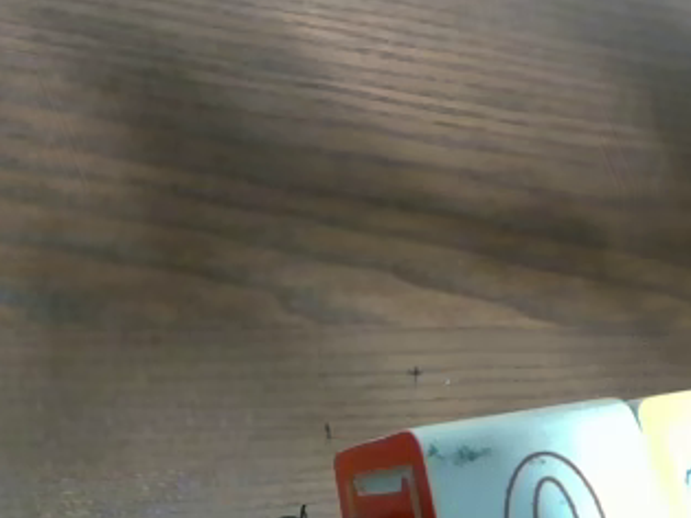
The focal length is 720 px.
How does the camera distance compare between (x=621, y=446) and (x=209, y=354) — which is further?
(x=209, y=354)

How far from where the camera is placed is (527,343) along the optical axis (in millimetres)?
265

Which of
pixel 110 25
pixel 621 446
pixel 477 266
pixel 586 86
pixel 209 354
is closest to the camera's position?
pixel 621 446

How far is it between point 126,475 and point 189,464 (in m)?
0.019

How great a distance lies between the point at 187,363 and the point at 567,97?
19.5 centimetres

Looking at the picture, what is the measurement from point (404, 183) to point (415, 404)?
81 millimetres

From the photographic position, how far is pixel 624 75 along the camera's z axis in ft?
1.061

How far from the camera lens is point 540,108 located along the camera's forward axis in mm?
301

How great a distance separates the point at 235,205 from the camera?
240mm

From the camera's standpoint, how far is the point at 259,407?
0.223 meters

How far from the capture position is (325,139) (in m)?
0.260

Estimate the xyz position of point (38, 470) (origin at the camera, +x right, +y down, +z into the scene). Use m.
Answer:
(-0.087, 0.060, 0.195)

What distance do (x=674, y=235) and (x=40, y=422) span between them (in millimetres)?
257

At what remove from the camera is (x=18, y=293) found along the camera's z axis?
20.8 cm

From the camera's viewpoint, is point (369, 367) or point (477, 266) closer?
point (369, 367)

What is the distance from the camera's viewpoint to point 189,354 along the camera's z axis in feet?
0.722

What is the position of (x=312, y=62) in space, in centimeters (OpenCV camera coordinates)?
(-1.2, -7.2, 26.8)

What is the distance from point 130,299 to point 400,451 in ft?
0.515

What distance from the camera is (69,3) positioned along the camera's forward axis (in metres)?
0.241

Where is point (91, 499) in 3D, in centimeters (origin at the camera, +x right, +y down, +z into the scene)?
(-7.3, 6.9, 19.8)

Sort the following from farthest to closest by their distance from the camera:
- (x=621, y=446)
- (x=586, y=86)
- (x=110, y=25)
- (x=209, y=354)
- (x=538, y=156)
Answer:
(x=586, y=86) → (x=538, y=156) → (x=110, y=25) → (x=209, y=354) → (x=621, y=446)

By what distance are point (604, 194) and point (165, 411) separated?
197 millimetres

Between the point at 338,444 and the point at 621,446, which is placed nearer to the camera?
the point at 621,446
